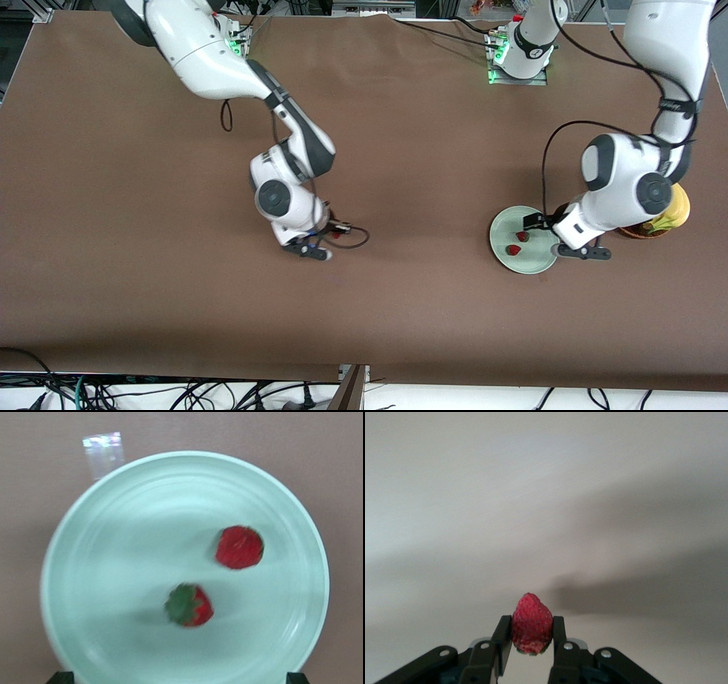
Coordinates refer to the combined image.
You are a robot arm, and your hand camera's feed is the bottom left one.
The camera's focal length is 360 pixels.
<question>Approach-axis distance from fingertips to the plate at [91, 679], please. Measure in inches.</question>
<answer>3.3 in.</answer>
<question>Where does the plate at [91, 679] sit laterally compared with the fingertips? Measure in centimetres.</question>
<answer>Left 6.9 cm.</answer>
